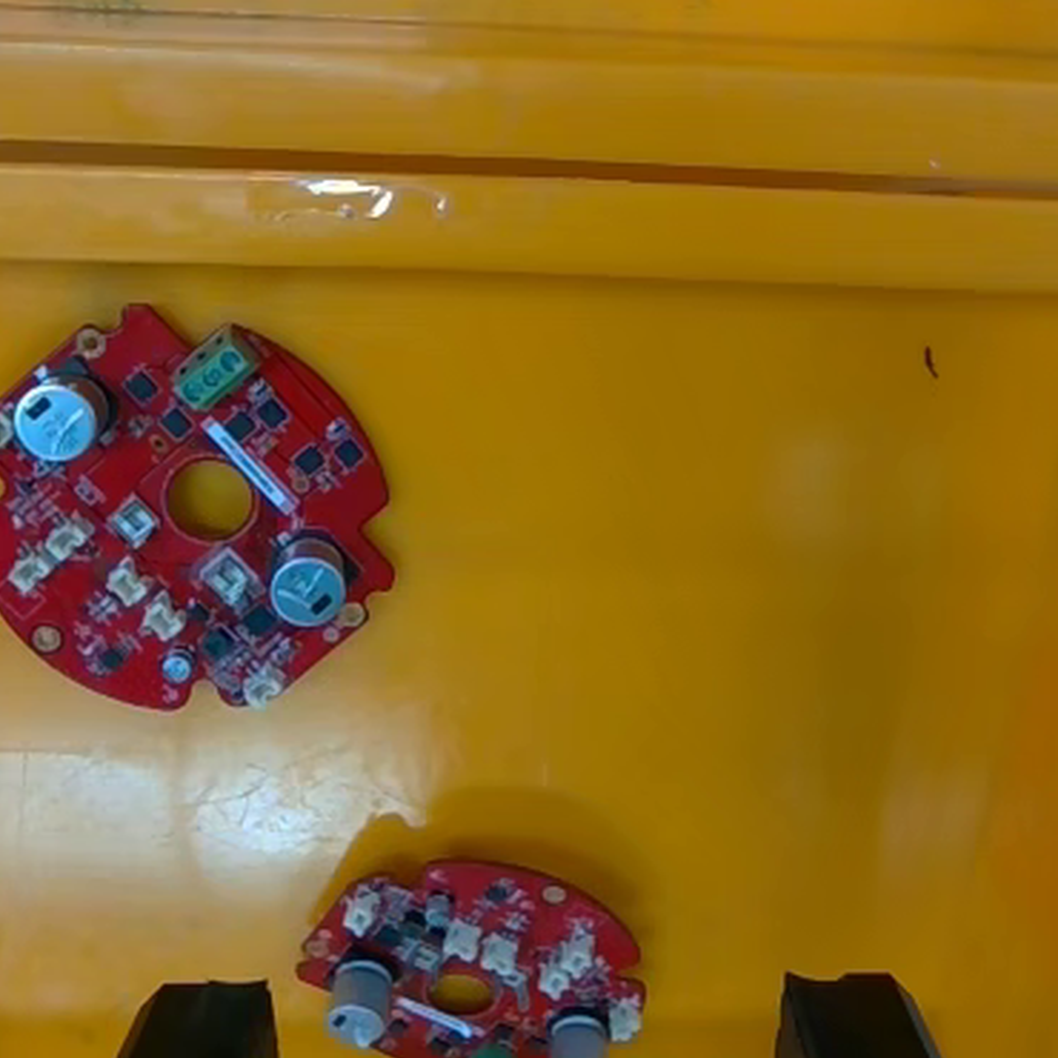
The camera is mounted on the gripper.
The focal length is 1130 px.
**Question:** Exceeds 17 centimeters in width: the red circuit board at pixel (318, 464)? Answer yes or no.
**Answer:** No.

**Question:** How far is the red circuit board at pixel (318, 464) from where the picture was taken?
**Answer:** 25.7 centimeters.

